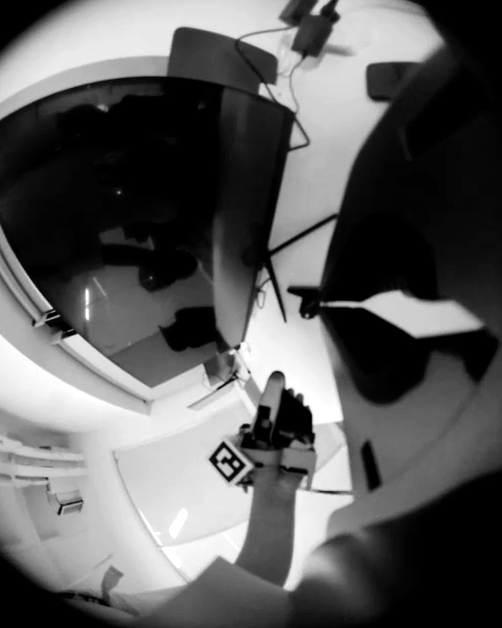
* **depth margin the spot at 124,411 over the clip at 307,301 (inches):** 27
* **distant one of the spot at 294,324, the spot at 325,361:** spot at 294,324
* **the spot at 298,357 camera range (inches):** 20
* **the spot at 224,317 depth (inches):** 15
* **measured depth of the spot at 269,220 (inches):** 9
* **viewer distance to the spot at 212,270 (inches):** 10
